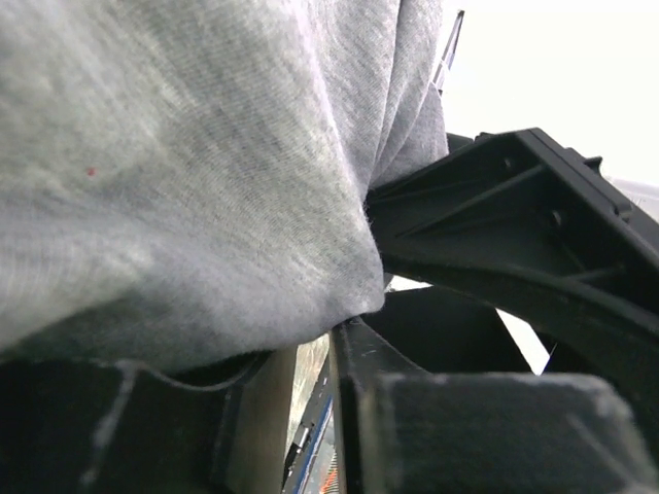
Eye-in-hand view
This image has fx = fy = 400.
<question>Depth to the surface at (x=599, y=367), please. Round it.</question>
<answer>The depth is 10 cm.</answer>
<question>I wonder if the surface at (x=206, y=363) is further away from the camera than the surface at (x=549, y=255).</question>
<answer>no</answer>
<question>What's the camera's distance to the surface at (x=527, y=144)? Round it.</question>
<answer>13 cm.</answer>
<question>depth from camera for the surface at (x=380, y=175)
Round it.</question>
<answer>14 cm.</answer>
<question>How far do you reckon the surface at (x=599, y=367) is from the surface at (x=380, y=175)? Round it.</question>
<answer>Roughly 8 cm in a straight line.</answer>
